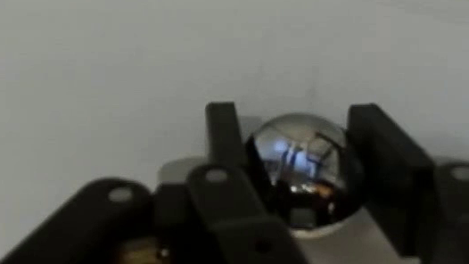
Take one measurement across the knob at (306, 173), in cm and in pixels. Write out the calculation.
Actual size ~ 2.9 cm
Edges: (280, 116), (329, 224)
Size in pixels = sqrt((329 - 280)**2 + (224 - 116)**2) = 119 px
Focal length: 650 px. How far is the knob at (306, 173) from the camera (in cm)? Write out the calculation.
Distance = focal length * actual size / size in pixels = 650 * 2.9 / 119 = 15.8 cm
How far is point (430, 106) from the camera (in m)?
0.194
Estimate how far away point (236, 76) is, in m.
0.198
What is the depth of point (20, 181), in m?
0.187
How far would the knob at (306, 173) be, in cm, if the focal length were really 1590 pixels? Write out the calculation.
Distance = focal length * actual size / size in pixels = 1590 * 2.9 / 119 = 38.7 cm
